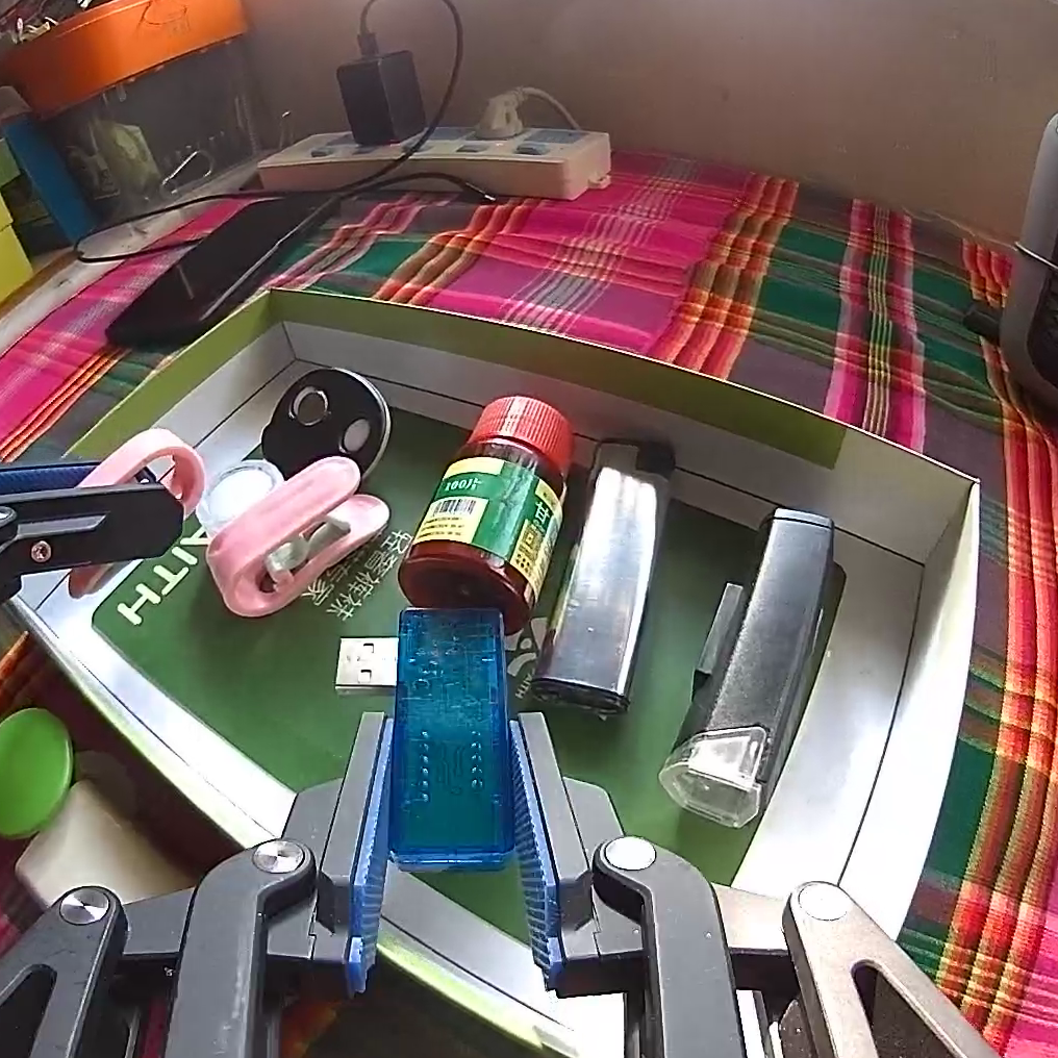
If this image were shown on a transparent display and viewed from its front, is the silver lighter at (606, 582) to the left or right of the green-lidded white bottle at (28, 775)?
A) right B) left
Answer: A
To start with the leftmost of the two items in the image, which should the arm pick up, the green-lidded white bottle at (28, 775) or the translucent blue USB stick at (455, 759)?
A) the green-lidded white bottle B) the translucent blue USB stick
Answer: A
